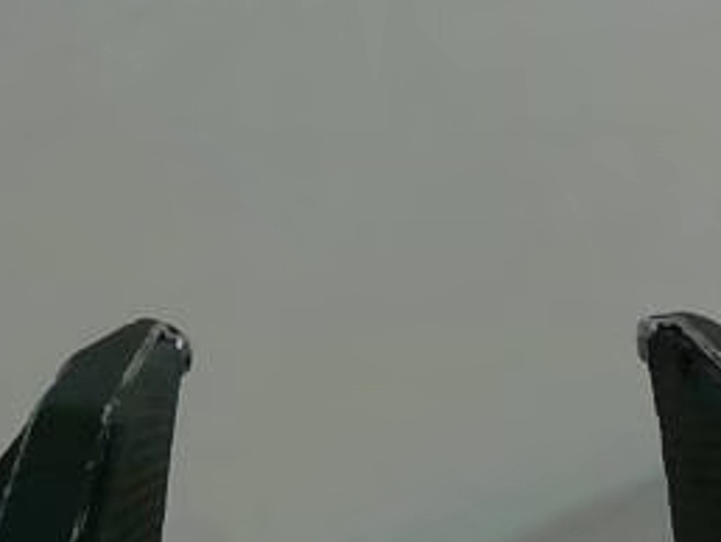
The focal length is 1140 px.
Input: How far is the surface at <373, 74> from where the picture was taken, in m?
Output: Roughly 0.350 m.
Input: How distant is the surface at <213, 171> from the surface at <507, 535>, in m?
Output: Roughly 0.136 m.
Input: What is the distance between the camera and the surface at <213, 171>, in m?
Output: The camera is 0.343 m from the surface at <213, 171>.
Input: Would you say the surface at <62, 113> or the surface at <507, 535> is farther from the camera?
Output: the surface at <62, 113>
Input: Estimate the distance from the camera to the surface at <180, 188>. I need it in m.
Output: The surface at <180, 188> sits about 0.342 m away.
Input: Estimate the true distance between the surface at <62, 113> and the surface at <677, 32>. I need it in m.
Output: Close to 0.195 m.
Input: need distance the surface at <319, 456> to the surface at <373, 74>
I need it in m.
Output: About 0.120 m.
